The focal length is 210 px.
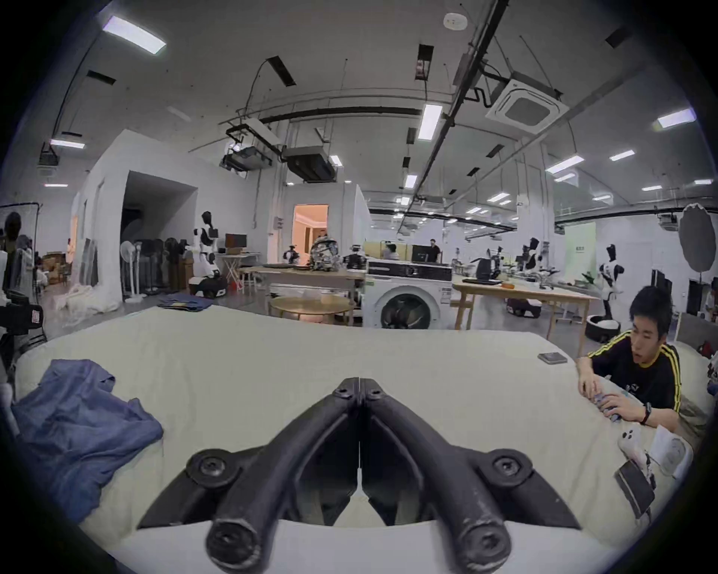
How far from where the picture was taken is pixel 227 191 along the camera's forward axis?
4.703m

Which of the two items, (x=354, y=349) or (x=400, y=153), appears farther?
(x=400, y=153)

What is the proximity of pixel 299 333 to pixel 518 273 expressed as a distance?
566.1 centimetres

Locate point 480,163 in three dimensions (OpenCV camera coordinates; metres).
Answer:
(5.054, -5.151, 6.922)

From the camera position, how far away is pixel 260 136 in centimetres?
375.5

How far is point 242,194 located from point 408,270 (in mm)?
6027

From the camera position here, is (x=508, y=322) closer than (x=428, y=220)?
Yes

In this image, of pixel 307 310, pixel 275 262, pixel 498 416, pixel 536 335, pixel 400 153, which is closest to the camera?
pixel 498 416

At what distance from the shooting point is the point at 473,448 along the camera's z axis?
274mm

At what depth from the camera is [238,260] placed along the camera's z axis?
4.423 meters

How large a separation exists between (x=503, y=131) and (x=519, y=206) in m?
2.488

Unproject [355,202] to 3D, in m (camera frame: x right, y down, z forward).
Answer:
(-0.116, -2.616, 6.212)

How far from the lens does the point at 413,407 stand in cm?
41.0

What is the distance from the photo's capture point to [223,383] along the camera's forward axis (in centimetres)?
41.5

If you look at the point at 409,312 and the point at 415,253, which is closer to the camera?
the point at 409,312

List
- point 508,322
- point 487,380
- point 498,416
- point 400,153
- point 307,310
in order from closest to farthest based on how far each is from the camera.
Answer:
point 498,416 < point 487,380 < point 307,310 < point 508,322 < point 400,153

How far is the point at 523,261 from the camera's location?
11.862ft

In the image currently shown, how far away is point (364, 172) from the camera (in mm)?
8349

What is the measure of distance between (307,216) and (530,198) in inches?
286.46

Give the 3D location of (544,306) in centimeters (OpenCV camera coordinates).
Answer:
(402.7, 42.1, 343.4)

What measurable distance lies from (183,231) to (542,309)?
8345 mm

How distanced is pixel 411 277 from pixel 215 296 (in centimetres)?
347.7

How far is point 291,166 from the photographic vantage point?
496.9cm
